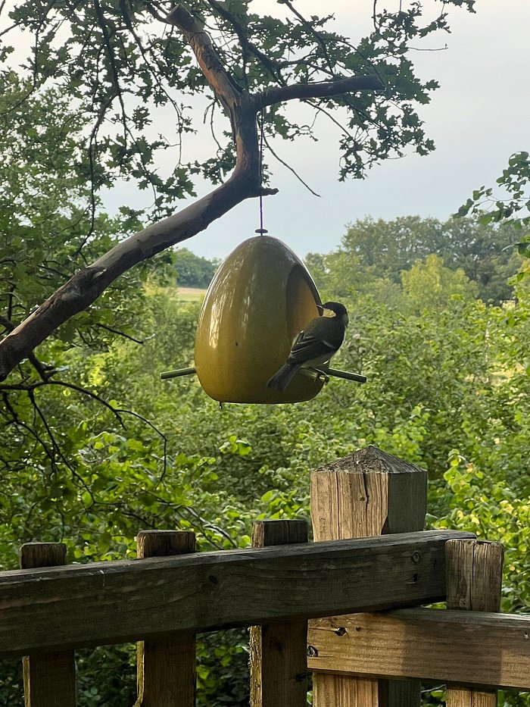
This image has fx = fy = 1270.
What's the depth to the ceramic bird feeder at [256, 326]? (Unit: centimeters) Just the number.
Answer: 141
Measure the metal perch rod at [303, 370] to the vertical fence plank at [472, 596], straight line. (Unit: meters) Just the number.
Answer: 0.31
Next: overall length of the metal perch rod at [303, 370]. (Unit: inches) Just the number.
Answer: 9
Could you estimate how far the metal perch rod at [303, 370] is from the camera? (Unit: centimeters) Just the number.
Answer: 140
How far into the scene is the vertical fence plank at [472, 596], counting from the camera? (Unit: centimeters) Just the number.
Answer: 126
